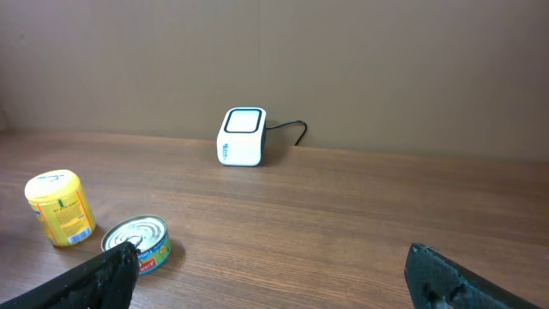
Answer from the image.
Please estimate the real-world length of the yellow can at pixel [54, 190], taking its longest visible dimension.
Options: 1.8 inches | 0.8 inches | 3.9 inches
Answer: 3.9 inches
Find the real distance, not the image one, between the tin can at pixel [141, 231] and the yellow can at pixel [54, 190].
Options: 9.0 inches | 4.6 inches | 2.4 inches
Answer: 4.6 inches
